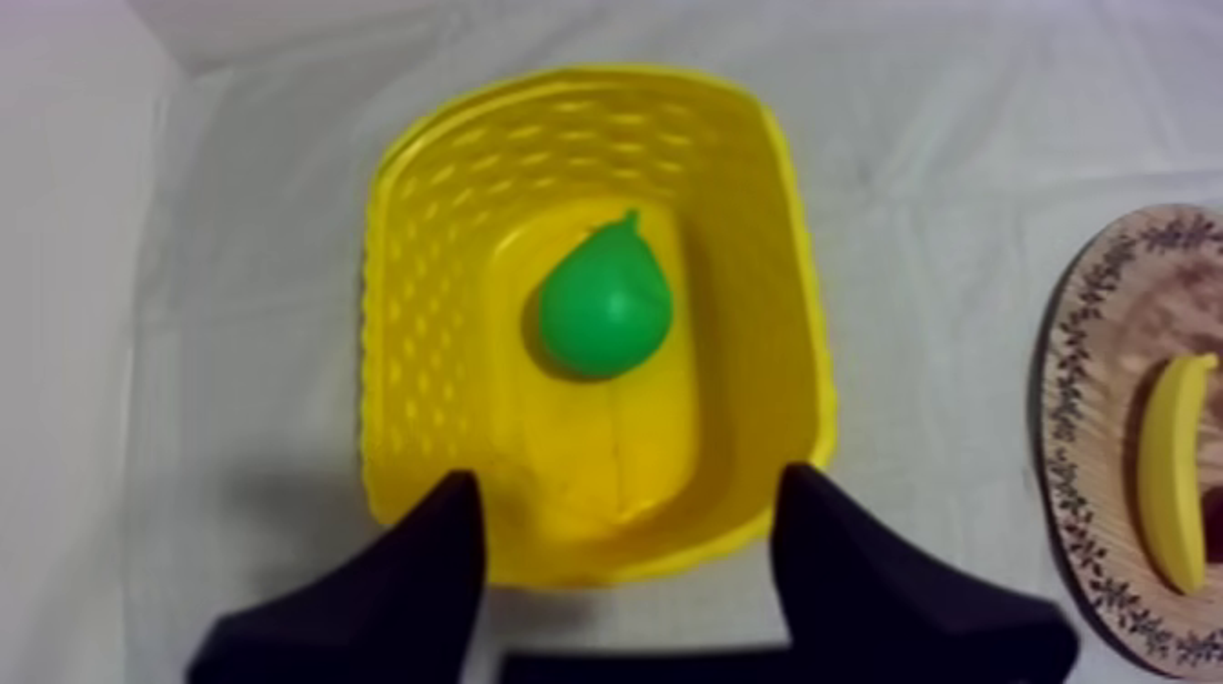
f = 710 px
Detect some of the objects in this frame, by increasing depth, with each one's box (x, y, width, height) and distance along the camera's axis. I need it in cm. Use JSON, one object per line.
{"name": "yellow toy banana", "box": [1137, 355, 81, 240], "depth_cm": 30.4}
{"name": "green toy pear", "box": [539, 209, 134, 169], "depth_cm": 33.5}
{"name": "brown patterned plate", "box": [1036, 206, 187, 474], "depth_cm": 37.0}
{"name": "yellow plastic basket", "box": [360, 65, 474, 523], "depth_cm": 37.5}

